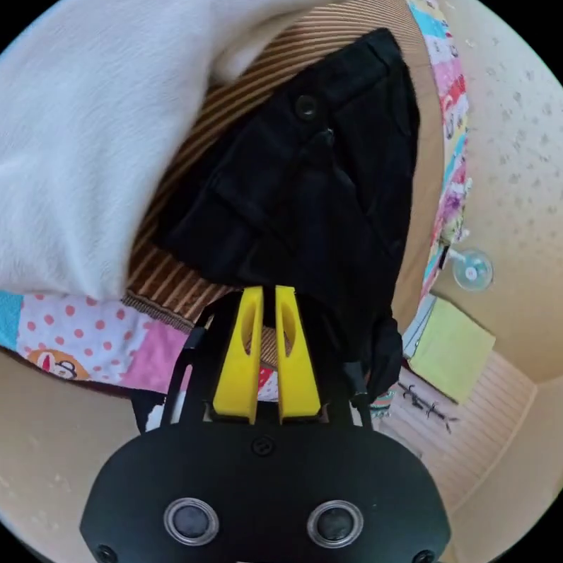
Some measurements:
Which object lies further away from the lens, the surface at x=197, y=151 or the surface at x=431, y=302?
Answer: the surface at x=431, y=302
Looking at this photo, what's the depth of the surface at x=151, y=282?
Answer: ~15.8 cm
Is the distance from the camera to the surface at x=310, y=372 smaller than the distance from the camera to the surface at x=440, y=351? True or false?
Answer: true
